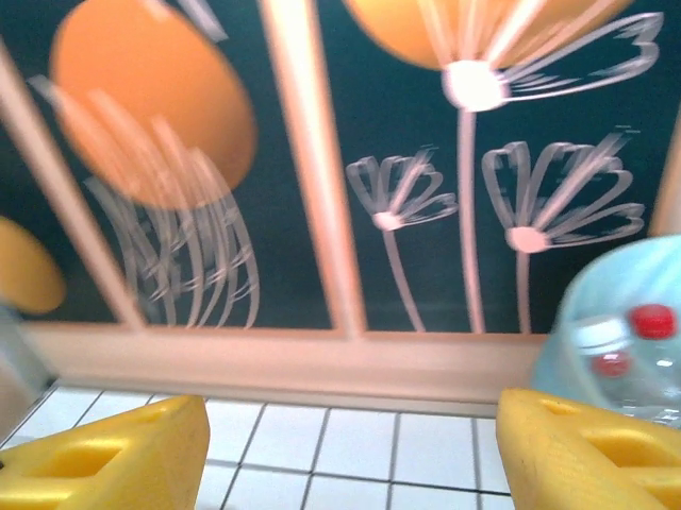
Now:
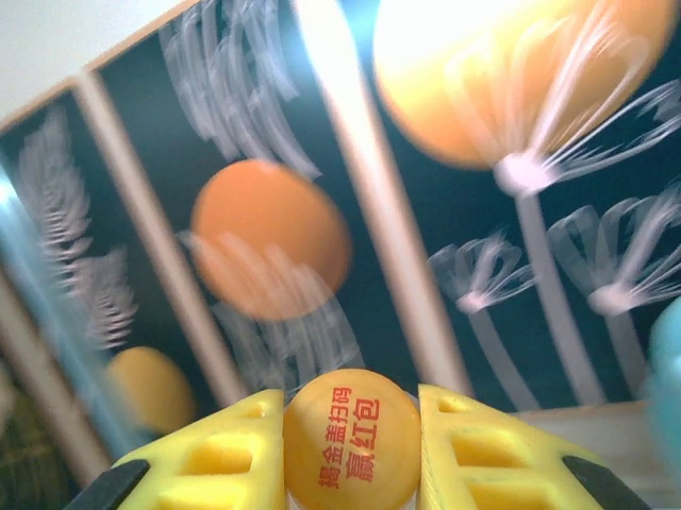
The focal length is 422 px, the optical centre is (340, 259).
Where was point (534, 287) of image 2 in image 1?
[455, 215]
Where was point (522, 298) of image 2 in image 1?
[441, 224]
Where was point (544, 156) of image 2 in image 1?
[495, 72]
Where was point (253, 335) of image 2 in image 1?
[135, 221]
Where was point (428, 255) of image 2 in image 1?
[344, 163]
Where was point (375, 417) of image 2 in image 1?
moved
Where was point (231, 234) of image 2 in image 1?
[105, 94]
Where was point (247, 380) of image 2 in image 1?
[130, 267]
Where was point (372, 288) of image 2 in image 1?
[278, 189]
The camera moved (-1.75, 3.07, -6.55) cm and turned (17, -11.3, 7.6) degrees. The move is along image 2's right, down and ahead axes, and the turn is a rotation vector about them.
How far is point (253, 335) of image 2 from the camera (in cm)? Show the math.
Same point in image 1: (135, 221)
Lens distortion: small
With the camera's turn undone = (135, 221) rotated by (-17, 11.3, -7.6) degrees = (232, 367)
Disparity in y = 367 - 335 = 32 px
Pixels from centre = 367 - 259 = 108 px
Depth = (focal length * move down - pixels from centre * move ahead) / disparity = (422 * 3.07 - 108 * (-6.55)) / 32 = (1295.54 - (-707.4)) / 32 = 2002.94 / 32 = 62.6 cm
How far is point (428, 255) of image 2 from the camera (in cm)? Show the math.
Same point in image 1: (344, 163)
Lens distortion: small
With the camera's turn undone = (344, 163) rotated by (-17, 11.3, -7.6) degrees = (423, 284)
Disparity in y = 284 - 255 = 29 px
Pixels from centre = 284 - 259 = 25 px
Depth = (focal length * move down - pixels from centre * move ahead) / disparity = (422 * 3.07 - 25 * (-6.55)) / 29 = (1295.54 - (-163.75)) / 29 = 1459.29 / 29 = 50.3 cm
